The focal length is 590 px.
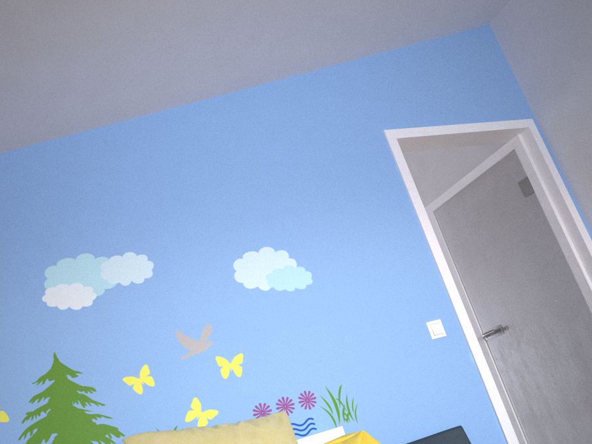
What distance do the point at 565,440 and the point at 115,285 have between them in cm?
273

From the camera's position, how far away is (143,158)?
2498 mm

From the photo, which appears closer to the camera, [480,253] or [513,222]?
[513,222]

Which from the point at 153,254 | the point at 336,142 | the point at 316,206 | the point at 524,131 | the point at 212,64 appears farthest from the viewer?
the point at 524,131

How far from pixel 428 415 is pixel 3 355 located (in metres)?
1.66

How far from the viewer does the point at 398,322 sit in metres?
2.58

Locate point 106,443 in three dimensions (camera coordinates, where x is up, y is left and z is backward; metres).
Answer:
(-0.76, 0.65, -1.96)

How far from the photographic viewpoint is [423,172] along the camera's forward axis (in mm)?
4490

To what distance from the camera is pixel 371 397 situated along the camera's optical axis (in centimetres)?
238

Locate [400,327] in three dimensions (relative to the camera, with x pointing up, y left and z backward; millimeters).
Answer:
(-464, -459, -2570)

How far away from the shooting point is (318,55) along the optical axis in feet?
9.67

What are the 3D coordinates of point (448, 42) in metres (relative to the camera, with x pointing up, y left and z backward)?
(1.05, -0.89, -3.54)

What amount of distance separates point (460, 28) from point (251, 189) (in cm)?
181

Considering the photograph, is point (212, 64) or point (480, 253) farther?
point (480, 253)

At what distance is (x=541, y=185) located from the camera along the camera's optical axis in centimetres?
338

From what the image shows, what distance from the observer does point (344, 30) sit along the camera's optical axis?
9.42 feet

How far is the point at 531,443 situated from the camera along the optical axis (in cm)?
359

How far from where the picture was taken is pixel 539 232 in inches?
135

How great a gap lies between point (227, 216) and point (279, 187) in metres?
0.30

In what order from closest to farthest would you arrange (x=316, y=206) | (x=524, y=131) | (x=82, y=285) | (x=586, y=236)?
1. (x=82, y=285)
2. (x=316, y=206)
3. (x=586, y=236)
4. (x=524, y=131)

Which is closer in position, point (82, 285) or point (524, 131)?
point (82, 285)

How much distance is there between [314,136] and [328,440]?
1.43m

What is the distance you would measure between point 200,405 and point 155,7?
1416 mm
